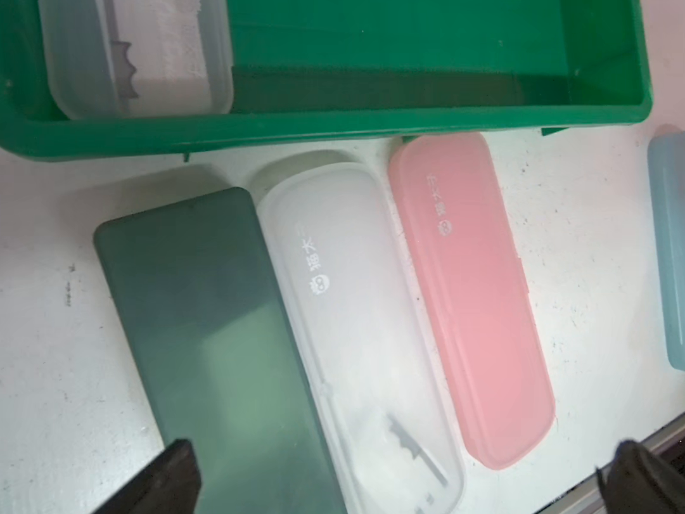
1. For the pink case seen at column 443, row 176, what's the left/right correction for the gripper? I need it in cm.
right: 2.8 centimetres
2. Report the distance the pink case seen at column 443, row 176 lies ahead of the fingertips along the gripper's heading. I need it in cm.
19.5 centimetres
